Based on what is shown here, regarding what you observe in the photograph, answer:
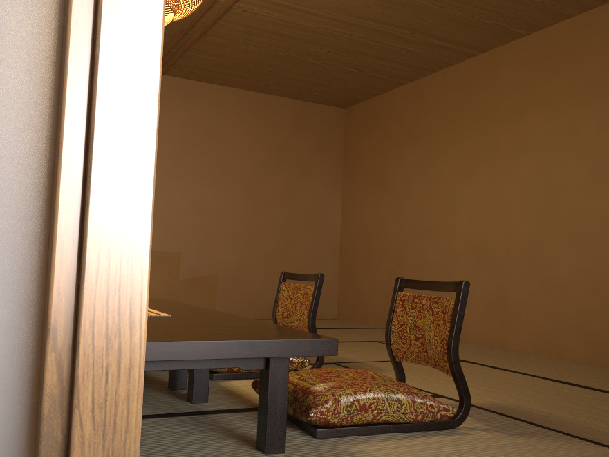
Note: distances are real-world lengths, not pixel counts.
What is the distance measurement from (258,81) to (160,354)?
5152mm

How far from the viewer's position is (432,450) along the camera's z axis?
196 cm

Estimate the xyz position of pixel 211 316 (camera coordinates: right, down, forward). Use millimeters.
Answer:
(-368, 352, 2427)

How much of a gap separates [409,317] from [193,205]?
13.7 ft

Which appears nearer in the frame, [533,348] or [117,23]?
[117,23]

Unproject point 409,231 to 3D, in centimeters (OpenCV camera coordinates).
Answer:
(104, 3, 607)

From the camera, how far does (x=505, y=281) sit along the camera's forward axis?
4.93m

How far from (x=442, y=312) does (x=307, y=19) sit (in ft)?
10.3

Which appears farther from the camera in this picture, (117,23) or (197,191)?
(197,191)

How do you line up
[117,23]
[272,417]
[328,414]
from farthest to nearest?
[328,414]
[272,417]
[117,23]

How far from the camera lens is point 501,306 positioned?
4948 millimetres

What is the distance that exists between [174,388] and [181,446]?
34.3 inches

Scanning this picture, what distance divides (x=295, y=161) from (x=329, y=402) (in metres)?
5.14

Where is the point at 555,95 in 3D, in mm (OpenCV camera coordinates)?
(1883, -1001, 4635)

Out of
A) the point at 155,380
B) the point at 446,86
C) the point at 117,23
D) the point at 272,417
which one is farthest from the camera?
the point at 446,86

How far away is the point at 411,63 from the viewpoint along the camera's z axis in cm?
566

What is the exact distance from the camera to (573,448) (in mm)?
2059

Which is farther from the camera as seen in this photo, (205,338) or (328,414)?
(328,414)

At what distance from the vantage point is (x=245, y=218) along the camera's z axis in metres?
6.66

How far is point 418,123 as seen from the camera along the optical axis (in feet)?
19.9

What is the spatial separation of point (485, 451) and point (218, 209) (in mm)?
4878

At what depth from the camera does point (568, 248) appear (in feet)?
14.5

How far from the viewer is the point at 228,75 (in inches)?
246
